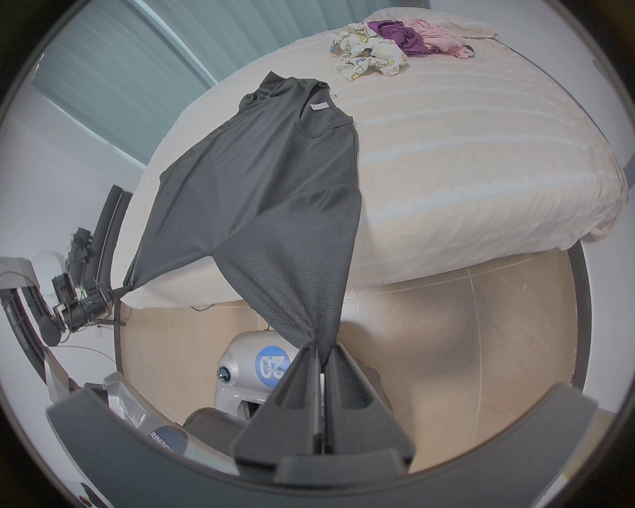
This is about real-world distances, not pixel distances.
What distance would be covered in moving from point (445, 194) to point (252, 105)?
1.597 feet

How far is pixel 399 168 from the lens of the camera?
0.589ft

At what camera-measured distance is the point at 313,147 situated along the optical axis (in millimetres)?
226

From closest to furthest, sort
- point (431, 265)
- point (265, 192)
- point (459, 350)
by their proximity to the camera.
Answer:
point (265, 192), point (431, 265), point (459, 350)

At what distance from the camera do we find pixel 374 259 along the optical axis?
21.8 centimetres

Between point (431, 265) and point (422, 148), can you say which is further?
point (431, 265)

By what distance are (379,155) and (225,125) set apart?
431 mm

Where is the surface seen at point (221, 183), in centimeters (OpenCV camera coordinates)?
(-17.2, -12.6, 27.0)

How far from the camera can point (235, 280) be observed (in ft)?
0.520

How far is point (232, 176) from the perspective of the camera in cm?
26.8

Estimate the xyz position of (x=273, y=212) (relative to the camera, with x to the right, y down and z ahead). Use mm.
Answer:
(-49, -46, 185)

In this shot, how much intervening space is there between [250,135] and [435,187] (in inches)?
13.66

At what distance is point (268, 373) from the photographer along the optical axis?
0.327 metres

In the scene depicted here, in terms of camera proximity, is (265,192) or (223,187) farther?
(223,187)

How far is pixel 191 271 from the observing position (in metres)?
0.264

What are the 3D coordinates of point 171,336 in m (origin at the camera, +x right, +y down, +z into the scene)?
(-0.947, 0.535, 0.834)

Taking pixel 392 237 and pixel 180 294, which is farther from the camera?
pixel 180 294

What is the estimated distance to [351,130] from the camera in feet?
0.706

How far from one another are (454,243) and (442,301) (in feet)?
1.309

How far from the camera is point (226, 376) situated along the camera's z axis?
34.3 cm

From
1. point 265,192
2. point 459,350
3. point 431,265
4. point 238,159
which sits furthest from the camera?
point 459,350

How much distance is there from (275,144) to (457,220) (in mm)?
291

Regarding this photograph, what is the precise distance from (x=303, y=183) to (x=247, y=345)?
39.2 cm
